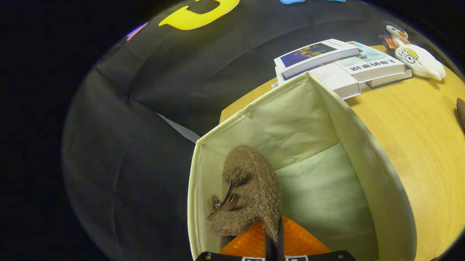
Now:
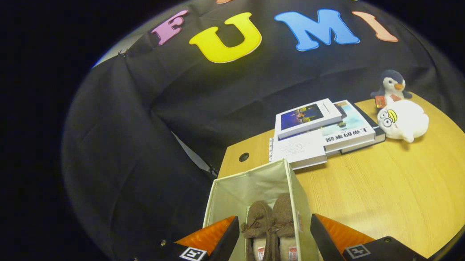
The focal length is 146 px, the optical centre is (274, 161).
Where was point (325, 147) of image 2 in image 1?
[353, 76]
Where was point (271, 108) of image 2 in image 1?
[266, 57]
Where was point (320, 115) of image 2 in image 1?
[332, 48]
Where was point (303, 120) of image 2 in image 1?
[312, 54]
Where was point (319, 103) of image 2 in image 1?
[325, 42]
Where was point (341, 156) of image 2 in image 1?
[372, 90]
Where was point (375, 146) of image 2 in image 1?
[406, 81]
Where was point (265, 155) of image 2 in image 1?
hidden
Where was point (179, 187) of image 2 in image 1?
[178, 171]
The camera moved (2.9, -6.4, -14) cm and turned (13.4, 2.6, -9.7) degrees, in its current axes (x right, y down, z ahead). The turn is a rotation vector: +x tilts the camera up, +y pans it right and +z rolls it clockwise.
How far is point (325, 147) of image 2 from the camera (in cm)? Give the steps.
Match in image 1: (353, 76)
Lens distortion: too large to triangulate
Depth ≈ 40.2 cm
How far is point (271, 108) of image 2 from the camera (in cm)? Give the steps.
Match in image 1: (266, 57)
Lens distortion: too large to triangulate
Depth ≈ 70.0 cm
